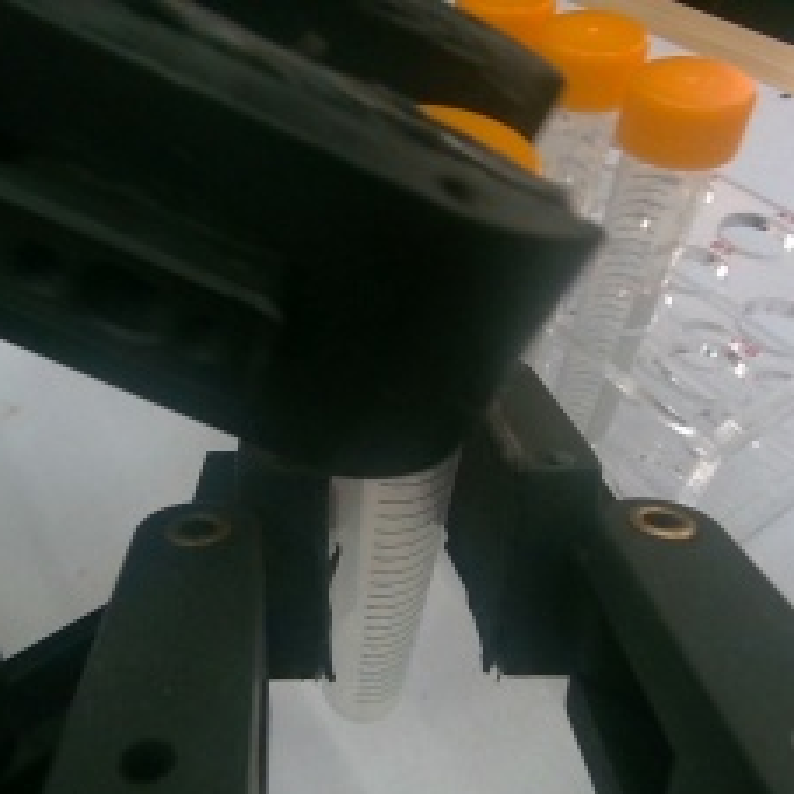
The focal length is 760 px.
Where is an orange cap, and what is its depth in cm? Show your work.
Location: (690, 96)
Edges: (626, 92), (742, 131)
Size in the image = √((742 - 626)² + (131 - 92)²) = 122 px
Real size ≈ 2.0 cm
Distance = focal length × real size / size in the image = 760 × 2.0 / 122 = 12.5 cm
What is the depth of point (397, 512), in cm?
9.1
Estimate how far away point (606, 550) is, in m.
0.072
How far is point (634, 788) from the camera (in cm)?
6.7
